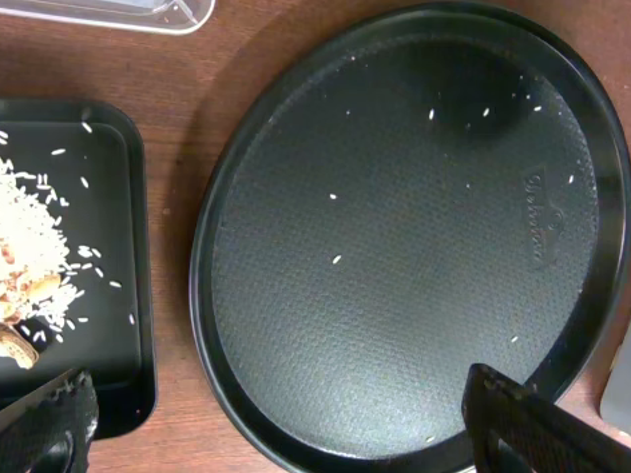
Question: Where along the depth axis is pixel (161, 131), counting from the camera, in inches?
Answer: ~10.0 in

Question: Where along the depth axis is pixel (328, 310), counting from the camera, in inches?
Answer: ~12.4 in

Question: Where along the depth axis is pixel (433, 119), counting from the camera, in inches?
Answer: ~12.3 in

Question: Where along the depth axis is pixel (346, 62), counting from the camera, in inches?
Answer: ~11.0 in

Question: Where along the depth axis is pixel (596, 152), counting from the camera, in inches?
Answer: ~14.5 in

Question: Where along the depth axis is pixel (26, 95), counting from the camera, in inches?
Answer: ~8.9 in

